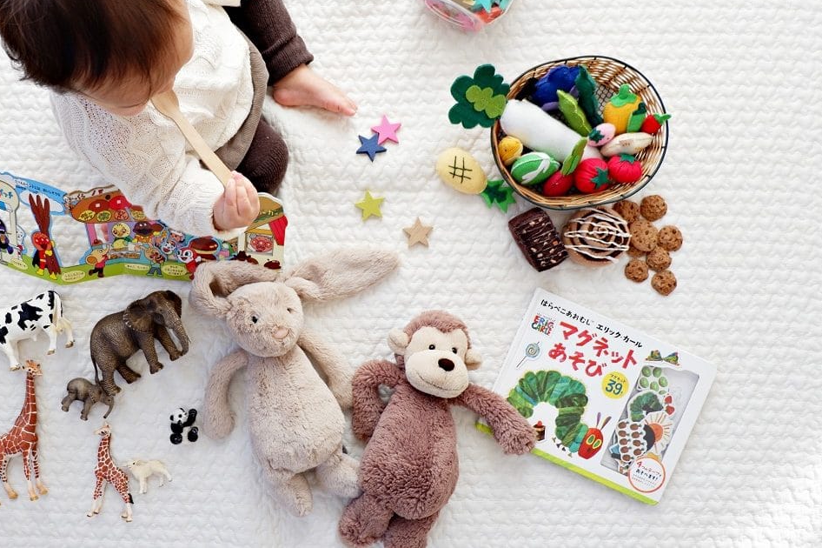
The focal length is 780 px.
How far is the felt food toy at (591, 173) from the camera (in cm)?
95.1
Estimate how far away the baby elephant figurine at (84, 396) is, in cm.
97.9
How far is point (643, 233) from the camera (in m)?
1.015
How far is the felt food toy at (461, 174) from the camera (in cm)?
101.2
